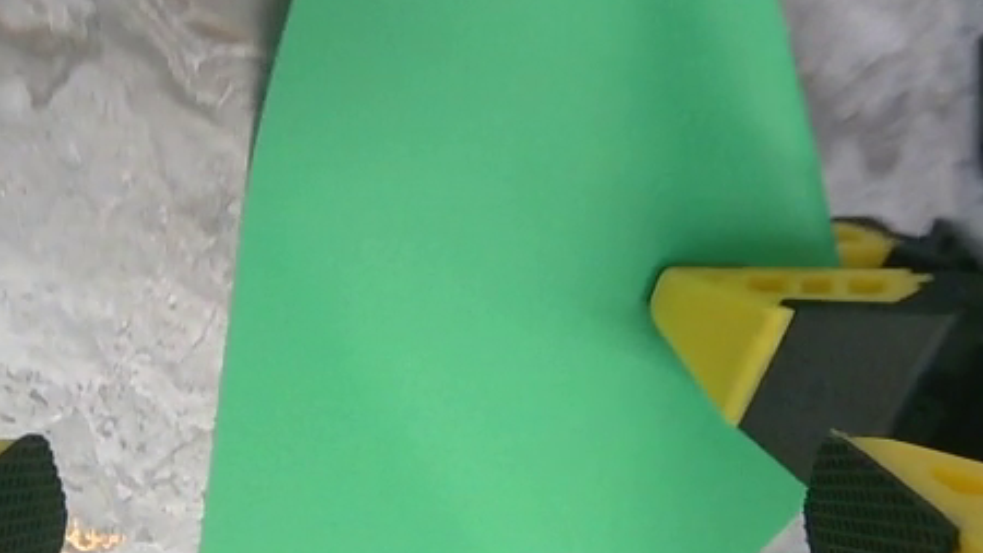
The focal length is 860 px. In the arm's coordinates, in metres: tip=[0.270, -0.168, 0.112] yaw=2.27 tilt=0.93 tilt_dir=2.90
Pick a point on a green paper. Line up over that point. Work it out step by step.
Green paper: at (534, 106)
Where the gripper would land: (41, 364)
Gap right in the picture ≈ 0.104 m
Gap up in the picture ≈ 0.055 m
Picture right, in the arm's axes = (cos(yaw), sin(yaw)) = (cos(2.27), sin(2.27)) = (-0.644, 0.765)
Picture up, in the arm's axes = (-sin(yaw), cos(yaw)) = (-0.765, -0.644)
Move = gap right × picture right + gap up × picture up = 0.104 × (-0.644, 0.765) + 0.055 × (-0.765, -0.644) = (-0.109, 0.044) m
New position = tip + move = (0.270, -0.168) + (-0.109, 0.044) = (0.161, -0.124) m
Length of the move = √((-0.109)² + 0.044²) = 0.118 m
Already lined up (within 0.02 m)? 0.118 ≥ 0.02, so no
